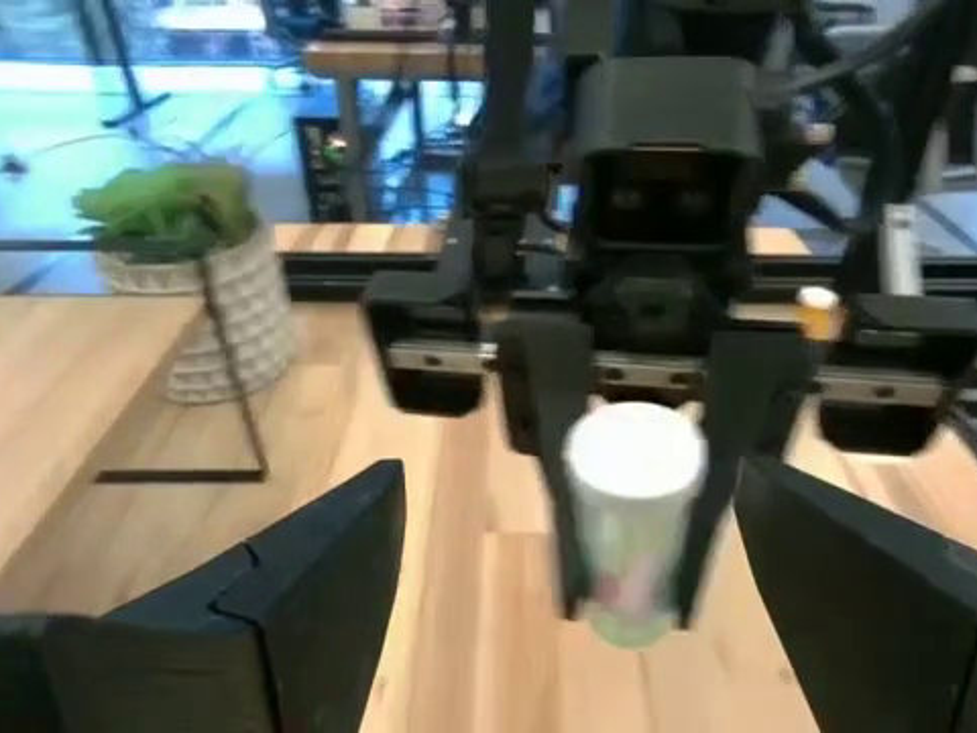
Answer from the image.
Query: Report the distance the small bottle at 636,446 lies ahead of the fingertips along the gripper's heading.
Result: 0.021 m
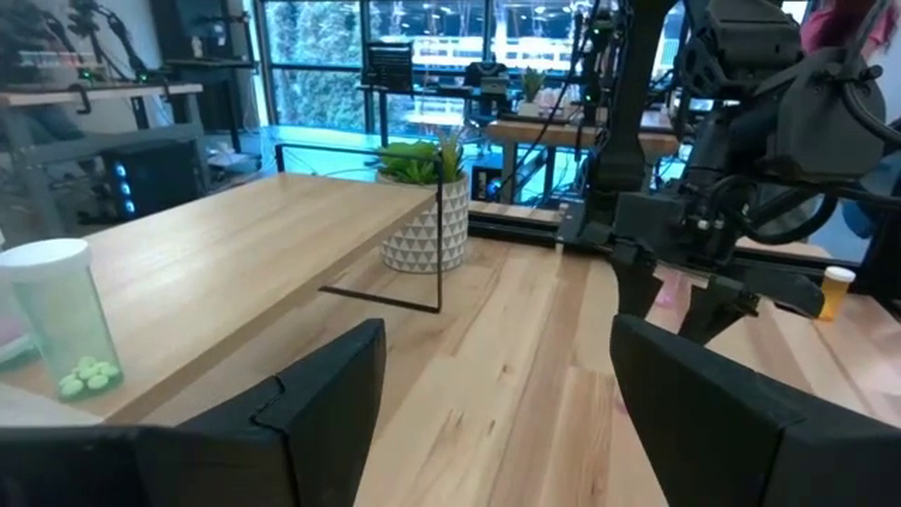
Query: Report the distance the pale green medicine bottle at 45,266 lies ahead of the fingertips along the gripper's heading.
Result: 0.056 m
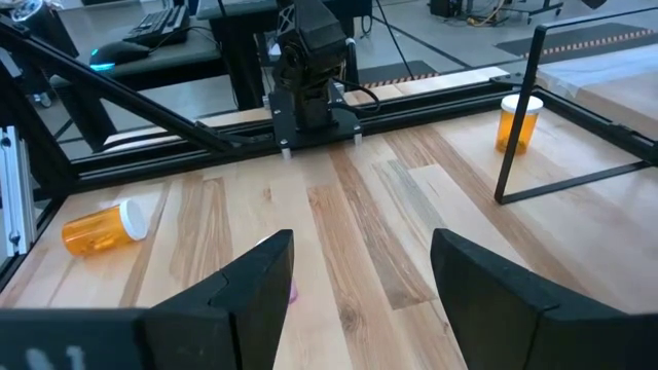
Query: Report the distance the orange bottle at 110,227 lies ahead of the fingertips along the gripper's heading.
Result: 0.215 m
